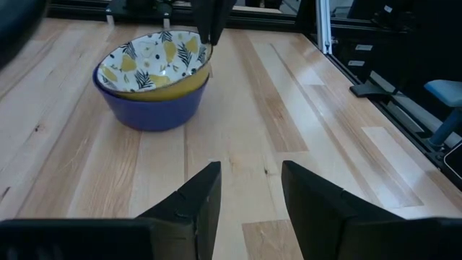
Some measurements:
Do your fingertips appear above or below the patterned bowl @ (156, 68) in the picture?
In the picture, the fingertips are below the patterned bowl @ (156, 68).
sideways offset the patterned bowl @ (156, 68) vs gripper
I'd say 10.3 centimetres to the left.
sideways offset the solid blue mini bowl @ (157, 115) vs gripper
I'd say 8.4 centimetres to the left.
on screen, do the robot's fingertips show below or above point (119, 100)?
In the photo, the robot's fingertips are below point (119, 100).
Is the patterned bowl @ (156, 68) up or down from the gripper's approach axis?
Shift up.
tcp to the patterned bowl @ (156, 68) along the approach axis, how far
19.5 centimetres more.
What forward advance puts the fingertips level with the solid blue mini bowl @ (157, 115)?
Around 12.2 centimetres to go.
